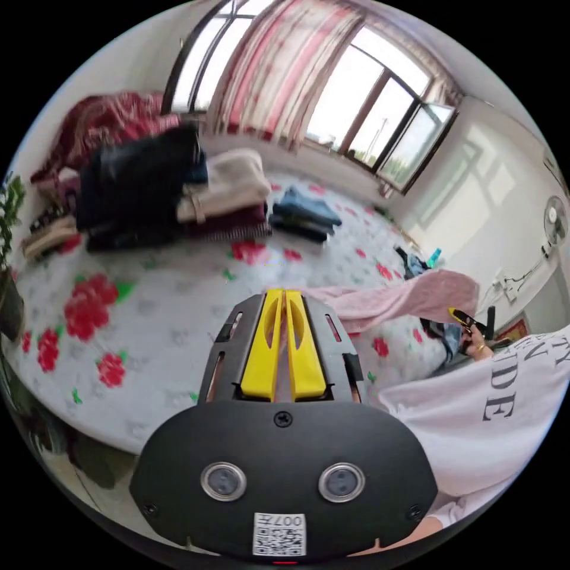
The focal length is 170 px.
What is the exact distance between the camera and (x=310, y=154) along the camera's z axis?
1.341m

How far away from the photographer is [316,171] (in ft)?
4.963

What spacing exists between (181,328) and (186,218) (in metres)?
0.296

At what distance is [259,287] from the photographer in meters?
0.470

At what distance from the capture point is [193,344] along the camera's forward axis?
1.024ft

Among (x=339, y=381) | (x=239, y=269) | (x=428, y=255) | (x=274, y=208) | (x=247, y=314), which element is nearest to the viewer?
(x=339, y=381)

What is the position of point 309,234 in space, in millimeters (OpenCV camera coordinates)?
(104, -244, 708)

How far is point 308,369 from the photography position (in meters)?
0.069

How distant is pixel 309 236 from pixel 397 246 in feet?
3.074

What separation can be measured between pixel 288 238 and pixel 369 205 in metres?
1.933

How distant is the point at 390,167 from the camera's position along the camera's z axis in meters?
1.554

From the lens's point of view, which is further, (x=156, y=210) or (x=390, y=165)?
(x=390, y=165)

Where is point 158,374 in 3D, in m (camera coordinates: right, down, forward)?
(-0.252, 0.167, 0.244)

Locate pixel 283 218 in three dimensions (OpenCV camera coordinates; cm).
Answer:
(-1.1, -28.9, 63.9)

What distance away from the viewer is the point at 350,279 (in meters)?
0.659

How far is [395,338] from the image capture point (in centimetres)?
54.0

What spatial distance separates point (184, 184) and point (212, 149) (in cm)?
142.8

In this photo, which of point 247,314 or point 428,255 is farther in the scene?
point 428,255

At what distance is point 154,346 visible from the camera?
0.896 ft

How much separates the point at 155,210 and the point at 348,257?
0.789 meters

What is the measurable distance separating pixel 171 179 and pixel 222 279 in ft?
0.969

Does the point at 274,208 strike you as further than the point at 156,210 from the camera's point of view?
Yes

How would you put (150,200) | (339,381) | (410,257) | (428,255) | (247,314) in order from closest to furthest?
(339,381) → (247,314) → (150,200) → (410,257) → (428,255)
